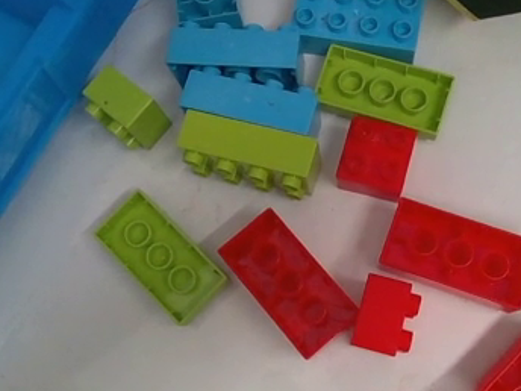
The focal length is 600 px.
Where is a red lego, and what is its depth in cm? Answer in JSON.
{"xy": [308, 305], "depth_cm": 26.2}
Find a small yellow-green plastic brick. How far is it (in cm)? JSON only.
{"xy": [120, 103], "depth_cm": 28.2}
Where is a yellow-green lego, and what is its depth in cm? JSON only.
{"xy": [268, 156], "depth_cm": 26.9}
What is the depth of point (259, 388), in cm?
27.7
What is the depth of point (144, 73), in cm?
31.8
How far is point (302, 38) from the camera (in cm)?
29.8
